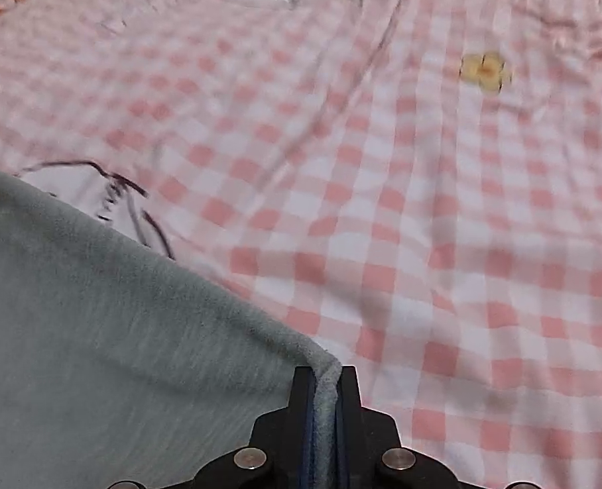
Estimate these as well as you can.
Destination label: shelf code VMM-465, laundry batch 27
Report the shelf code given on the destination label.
VMM-465

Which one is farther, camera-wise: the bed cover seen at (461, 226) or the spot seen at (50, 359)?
The bed cover

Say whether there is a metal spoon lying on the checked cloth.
No, there isn't.

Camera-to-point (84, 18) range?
48.6 cm

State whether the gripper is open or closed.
Closed on grey fabric

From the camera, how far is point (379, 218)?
24.1 cm

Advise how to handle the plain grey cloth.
Keep a firm pinch on its edge and move it slowly so it doesn't slip or snag the checked cloth underneath.

